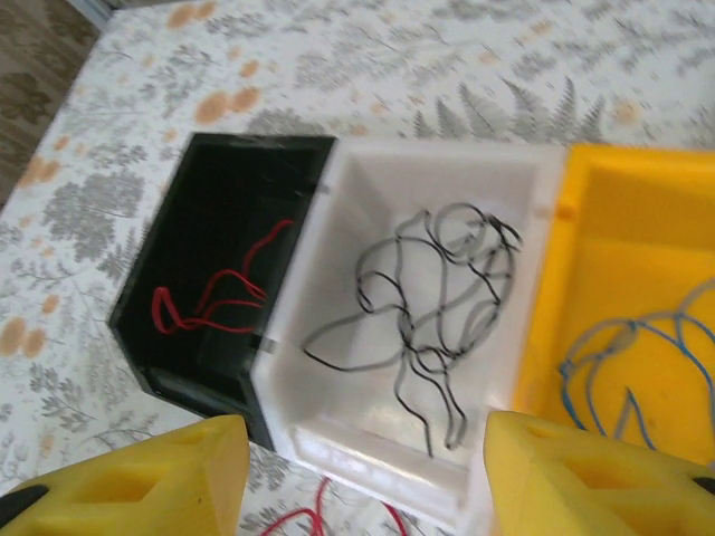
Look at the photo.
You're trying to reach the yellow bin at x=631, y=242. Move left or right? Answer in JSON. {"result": "right"}
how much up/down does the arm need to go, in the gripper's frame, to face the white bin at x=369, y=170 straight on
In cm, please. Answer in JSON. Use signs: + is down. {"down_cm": -1.6}
